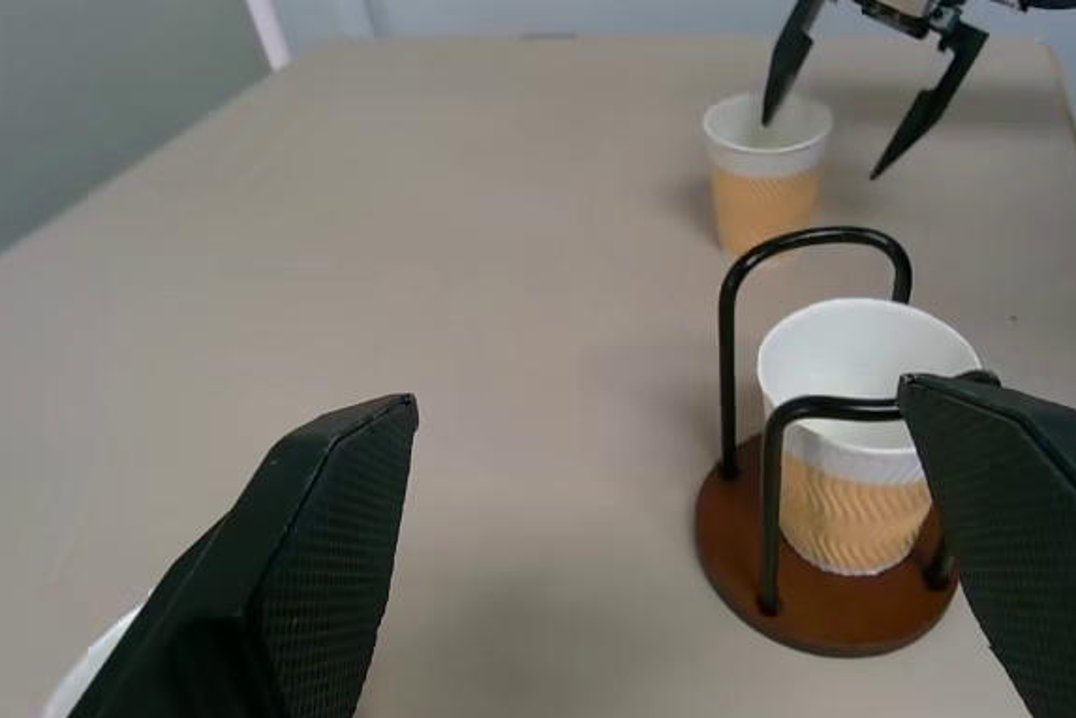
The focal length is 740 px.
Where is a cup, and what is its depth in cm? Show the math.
Position in the image: (763, 166)
Edges: (712, 178), (819, 164)
Span in the image = √((819 - 712)² + (178 - 164)²) = 108 px
Actual span ≈ 5.7 cm
Depth = focal length × actual span / span in the image = 740 × 5.7 / 108 = 39.1 cm
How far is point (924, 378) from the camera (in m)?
0.101
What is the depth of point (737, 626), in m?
0.271
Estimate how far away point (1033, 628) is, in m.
0.074
